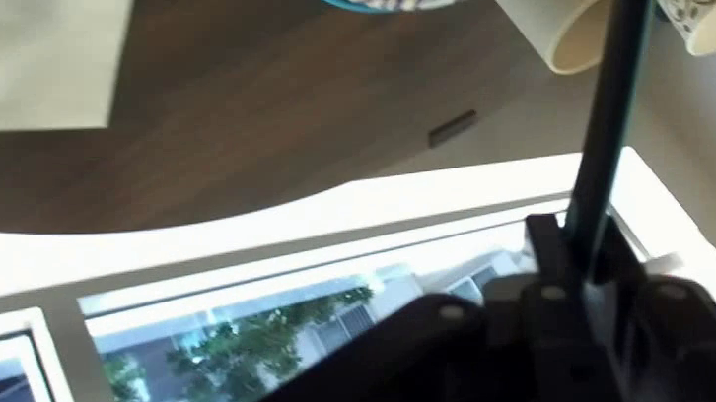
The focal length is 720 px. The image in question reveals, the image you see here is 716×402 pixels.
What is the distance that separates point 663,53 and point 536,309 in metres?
2.00

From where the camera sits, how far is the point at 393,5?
0.36 meters

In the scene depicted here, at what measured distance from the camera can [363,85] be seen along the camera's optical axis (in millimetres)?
542

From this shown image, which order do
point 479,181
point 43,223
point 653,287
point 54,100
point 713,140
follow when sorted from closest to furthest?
point 653,287
point 54,100
point 43,223
point 479,181
point 713,140

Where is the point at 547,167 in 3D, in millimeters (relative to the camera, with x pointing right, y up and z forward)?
(371, 66, 1381)

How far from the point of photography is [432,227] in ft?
4.18

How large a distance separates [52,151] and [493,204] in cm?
105.9

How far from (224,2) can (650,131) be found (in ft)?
5.71

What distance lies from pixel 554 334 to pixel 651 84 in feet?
6.59

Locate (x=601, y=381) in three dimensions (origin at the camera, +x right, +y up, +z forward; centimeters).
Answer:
(3.2, -2.4, 9.3)

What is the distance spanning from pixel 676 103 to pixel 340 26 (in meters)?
1.67

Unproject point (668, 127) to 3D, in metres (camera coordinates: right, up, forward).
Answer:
(0.853, 0.202, 1.909)

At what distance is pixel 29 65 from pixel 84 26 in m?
0.03

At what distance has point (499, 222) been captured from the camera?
1.43 metres

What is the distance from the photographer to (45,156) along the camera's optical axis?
1.475 feet

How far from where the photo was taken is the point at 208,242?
1005 mm

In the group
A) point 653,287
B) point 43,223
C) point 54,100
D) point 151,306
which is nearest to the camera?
point 653,287

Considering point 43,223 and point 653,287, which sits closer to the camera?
point 653,287

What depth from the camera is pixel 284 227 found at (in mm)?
1069

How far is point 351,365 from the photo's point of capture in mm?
107

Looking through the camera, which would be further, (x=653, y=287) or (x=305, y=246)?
(x=305, y=246)

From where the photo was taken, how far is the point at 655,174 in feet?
5.78

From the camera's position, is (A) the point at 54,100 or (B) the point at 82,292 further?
(B) the point at 82,292
